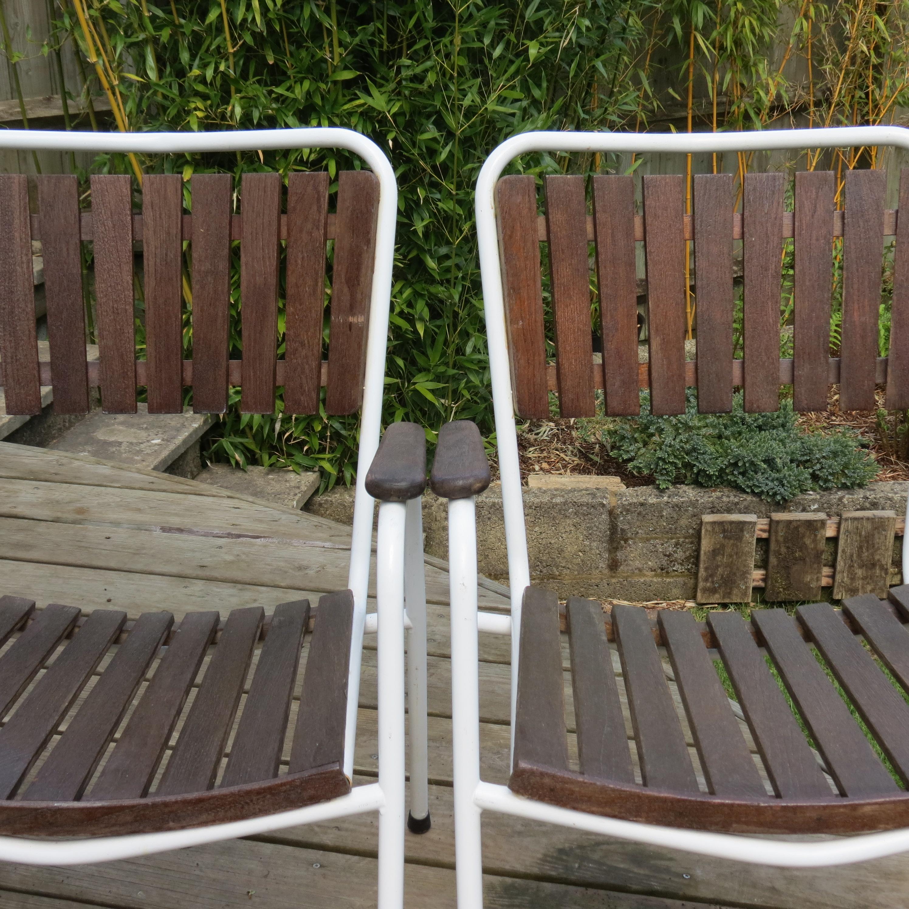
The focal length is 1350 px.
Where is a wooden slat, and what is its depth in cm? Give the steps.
Position in the image: (351, 289)
Opposite edges: (342, 413), (360, 171)
Apparent size = √((360 − 342)² + (413 − 171)²) = 243 px
True size ≈ 33.1 cm
Distance = focal length × true size / apparent size = 1350 × 33.1 / 243 = 183.9 cm
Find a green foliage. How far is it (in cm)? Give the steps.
Position in the image: (734, 449)
Opposite edges: (581, 433), (875, 465)
Apparent size = √((875 − 581)² + (465 − 433)²) = 296 px
True size ≈ 73.0 cm
Distance = focal length × true size / apparent size = 1350 × 73.0 / 296 = 332.9 cm
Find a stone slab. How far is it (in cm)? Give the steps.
Position in the image: (264, 483)
Opposite edges: (197, 475), (315, 490)
Apparent size = √((315 − 197)² + (490 − 475)²) = 119 px
True size ≈ 28.9 cm
Distance = focal length × true size / apparent size = 1350 × 28.9 / 119 = 327.9 cm
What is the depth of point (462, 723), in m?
1.456
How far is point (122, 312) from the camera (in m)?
1.878
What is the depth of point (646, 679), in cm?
161.7
